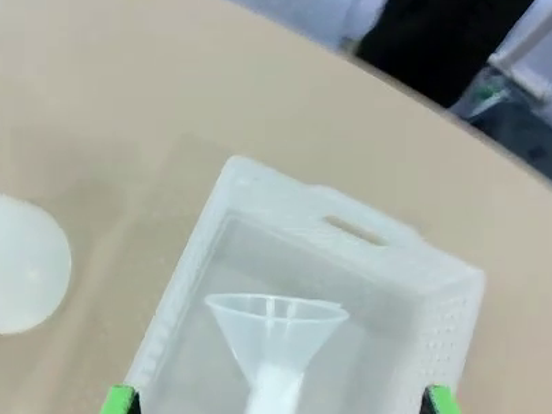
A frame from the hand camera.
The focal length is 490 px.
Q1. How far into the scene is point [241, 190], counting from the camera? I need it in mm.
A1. 373 mm

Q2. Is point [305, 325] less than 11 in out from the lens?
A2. no

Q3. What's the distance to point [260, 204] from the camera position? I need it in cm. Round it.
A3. 39 cm

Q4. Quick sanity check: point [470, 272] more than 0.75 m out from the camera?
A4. no

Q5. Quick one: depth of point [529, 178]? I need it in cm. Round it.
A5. 50 cm

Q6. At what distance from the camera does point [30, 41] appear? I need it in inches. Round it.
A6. 17 in

